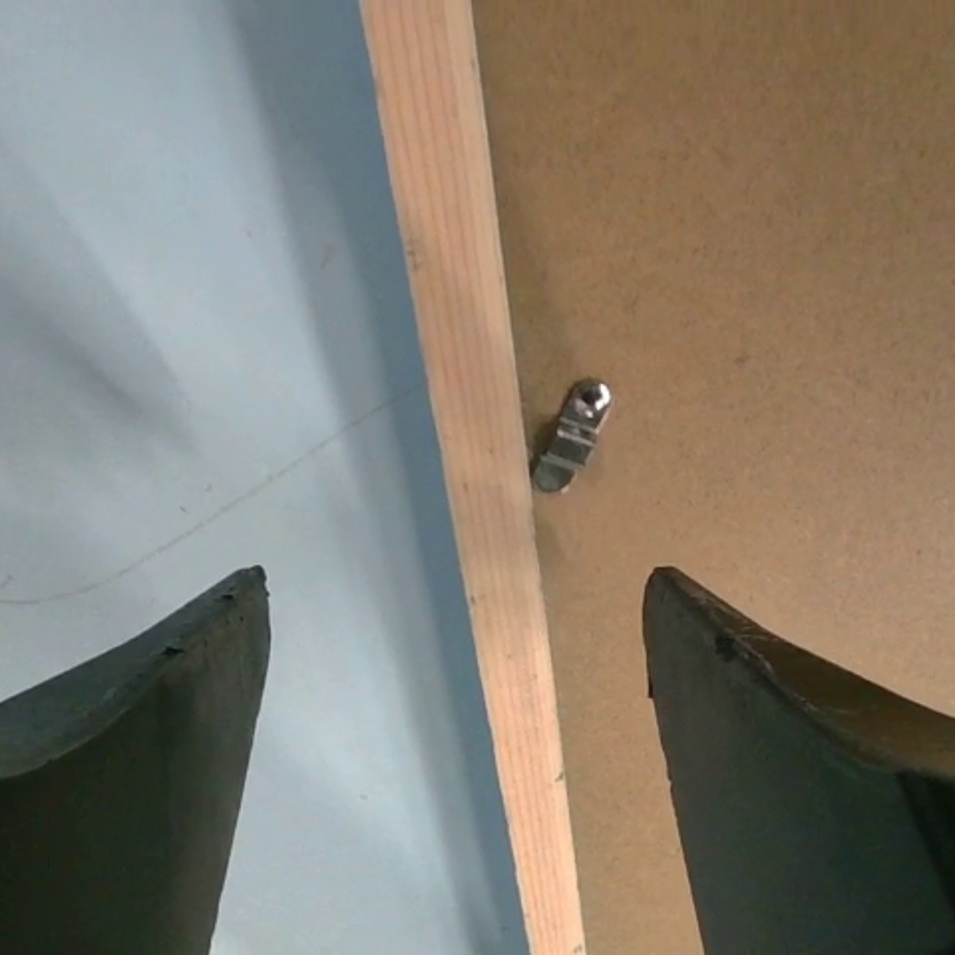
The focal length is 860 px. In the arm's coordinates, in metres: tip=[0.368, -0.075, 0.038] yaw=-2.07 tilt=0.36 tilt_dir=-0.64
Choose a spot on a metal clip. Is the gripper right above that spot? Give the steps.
Metal clip: pixel (572, 446)
Going straight down, the gripper lands at: (452, 561)
Error right in the picture ≈ 0.022 m
Error up in the picture ≈ 0.018 m
Picture right, in the arm's axes = (cos(yaw), sin(yaw)) = (cos(-2.07), sin(-2.07)) = (-0.479, -0.878)
Picture up, in the arm's axes = (-sin(yaw), cos(yaw)) = (0.878, -0.479)
Move = error right × picture right + error up × picture up = 0.022 × (-0.479, -0.878) + 0.018 × (0.878, -0.479) = (0.005, -0.028) m
Goal = tip + move = (0.368, -0.075) + (0.005, -0.028) = (0.373, -0.103) m
Length of the move = √(0.005² + (-0.028)²) = 0.028 m
Lined up (within 0.02 m)? 0.028 ≥ 0.02, so no
